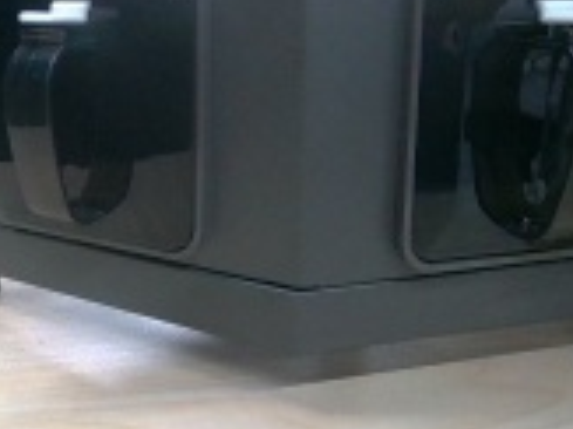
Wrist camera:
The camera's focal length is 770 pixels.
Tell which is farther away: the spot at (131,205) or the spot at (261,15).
It's the spot at (131,205).
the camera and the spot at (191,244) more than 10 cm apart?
yes
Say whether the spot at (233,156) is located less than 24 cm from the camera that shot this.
yes
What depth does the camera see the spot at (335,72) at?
About 16.9 cm.
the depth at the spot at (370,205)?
I'd say 18.3 cm.
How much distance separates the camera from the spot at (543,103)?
Roughly 18.3 cm.
